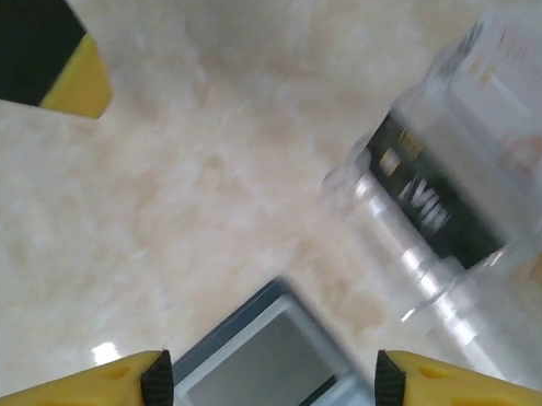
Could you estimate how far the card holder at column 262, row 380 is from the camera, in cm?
26.5 cm.
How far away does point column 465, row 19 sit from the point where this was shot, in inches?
13.2 in.
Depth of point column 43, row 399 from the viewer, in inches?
2.7 in.
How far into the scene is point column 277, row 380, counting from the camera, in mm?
264 mm.
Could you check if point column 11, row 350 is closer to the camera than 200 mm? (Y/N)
N.
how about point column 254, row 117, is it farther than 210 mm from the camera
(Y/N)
Y.
